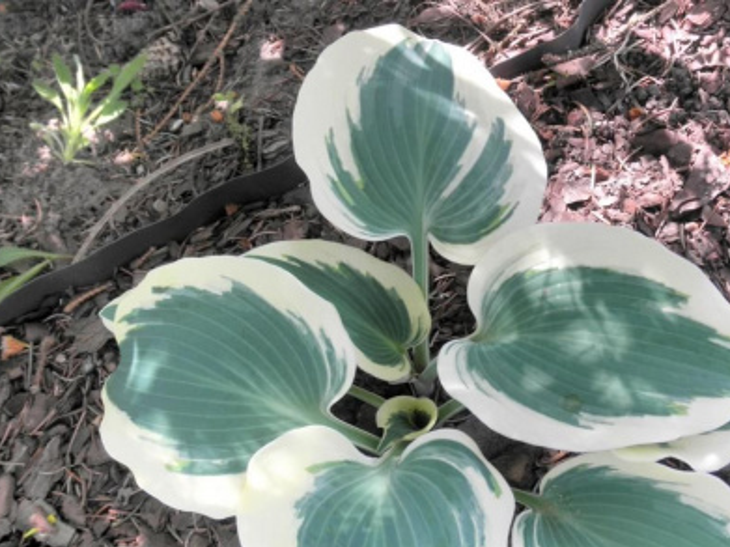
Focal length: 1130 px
(1) Which is nearest the camera out of the green weed sprout at 83,105 and the leaf stem at 424,286?
Solution: the leaf stem
(2) How far off is the variegated hosta leaf at 607,344 from whoever took this picture in cm?
Solution: 39.3 centimetres
(3) What's the z-distance of the twig on ground at 139,187 from the camera in cm?
Solution: 56.6 centimetres
